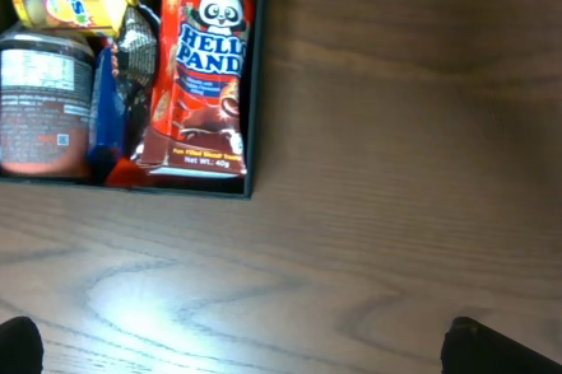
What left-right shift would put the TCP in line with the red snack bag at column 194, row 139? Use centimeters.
Left: 3.0 centimeters
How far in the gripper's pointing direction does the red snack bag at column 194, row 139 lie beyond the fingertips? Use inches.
Roughly 7.3 inches
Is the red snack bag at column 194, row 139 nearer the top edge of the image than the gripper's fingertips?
Yes
